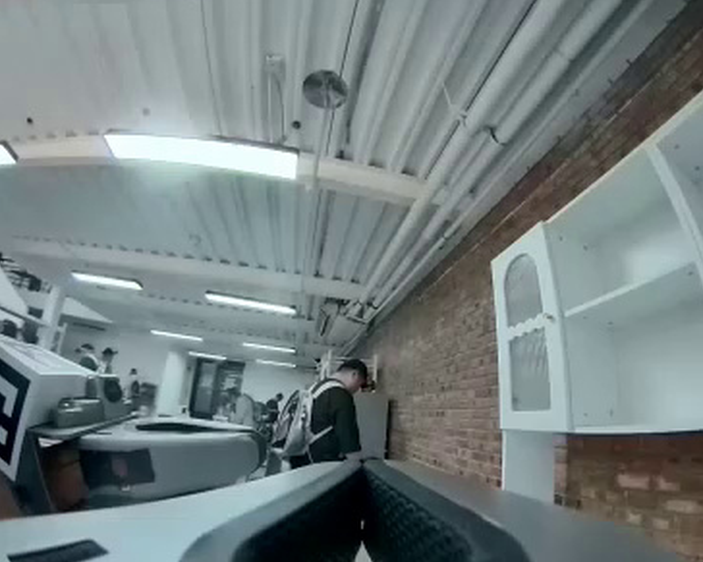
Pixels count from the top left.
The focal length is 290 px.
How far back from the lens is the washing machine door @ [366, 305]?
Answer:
not visible
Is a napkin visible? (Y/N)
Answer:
N
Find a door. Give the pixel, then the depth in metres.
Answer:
[528, 337], 0.82 m
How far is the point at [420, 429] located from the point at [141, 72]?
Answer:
3.12 m
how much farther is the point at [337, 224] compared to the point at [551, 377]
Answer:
2.03 m
